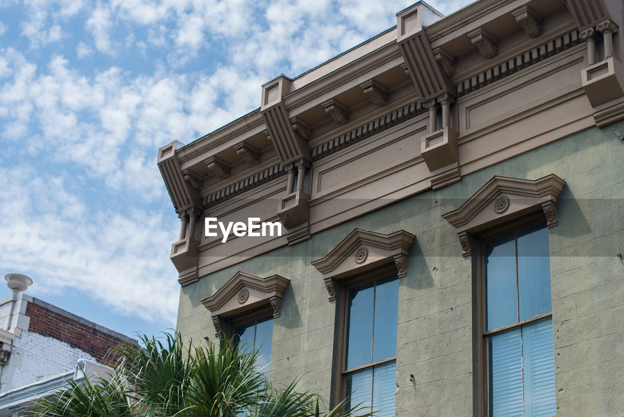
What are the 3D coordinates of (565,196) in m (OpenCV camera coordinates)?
(3.37, -0.16, 13.08)

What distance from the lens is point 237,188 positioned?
1795 cm

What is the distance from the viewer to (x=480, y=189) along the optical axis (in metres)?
13.9

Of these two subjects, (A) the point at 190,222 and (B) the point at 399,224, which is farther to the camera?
(A) the point at 190,222

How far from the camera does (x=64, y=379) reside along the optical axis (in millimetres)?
17562

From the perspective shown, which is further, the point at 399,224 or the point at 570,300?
the point at 399,224

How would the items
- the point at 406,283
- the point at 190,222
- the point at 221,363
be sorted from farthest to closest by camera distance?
1. the point at 190,222
2. the point at 406,283
3. the point at 221,363

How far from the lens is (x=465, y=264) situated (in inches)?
541

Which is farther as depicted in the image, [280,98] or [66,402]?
[280,98]

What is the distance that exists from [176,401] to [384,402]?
10.7 ft

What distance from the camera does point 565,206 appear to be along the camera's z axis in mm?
13018

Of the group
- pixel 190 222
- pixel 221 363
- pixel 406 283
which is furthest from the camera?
pixel 190 222

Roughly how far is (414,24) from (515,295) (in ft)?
15.5

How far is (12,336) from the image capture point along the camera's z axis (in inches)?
910

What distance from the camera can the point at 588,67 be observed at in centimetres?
1323

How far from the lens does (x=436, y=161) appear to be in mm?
14768

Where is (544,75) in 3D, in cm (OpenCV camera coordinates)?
(335, -191, 1423)

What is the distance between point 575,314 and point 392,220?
12.5 ft

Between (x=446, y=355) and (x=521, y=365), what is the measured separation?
1075mm

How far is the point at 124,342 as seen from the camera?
1305 centimetres

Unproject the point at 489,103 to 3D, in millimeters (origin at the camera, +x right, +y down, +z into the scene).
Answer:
(2659, -1561, 14768)

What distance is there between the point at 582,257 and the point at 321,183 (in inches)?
213

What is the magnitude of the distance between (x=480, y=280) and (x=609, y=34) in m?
3.77
